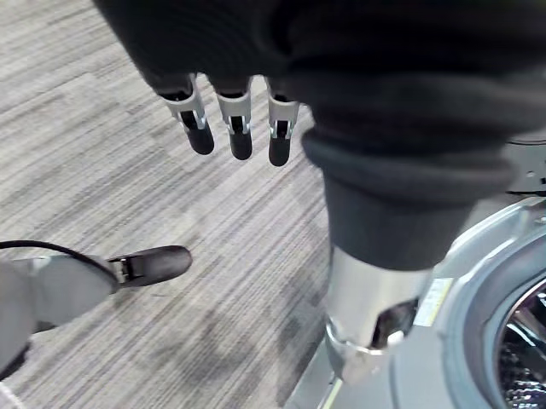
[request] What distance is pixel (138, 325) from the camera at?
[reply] 46.6 cm
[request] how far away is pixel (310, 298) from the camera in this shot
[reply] 56.5 cm
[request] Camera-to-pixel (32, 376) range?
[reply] 41.0 cm
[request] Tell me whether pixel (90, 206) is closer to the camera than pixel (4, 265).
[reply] No
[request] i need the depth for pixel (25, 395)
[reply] 40.0 cm
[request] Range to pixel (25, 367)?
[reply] 41.0 cm
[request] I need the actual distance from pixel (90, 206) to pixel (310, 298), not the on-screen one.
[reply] 48.3 cm
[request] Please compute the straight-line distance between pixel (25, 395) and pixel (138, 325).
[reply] 19.0 cm
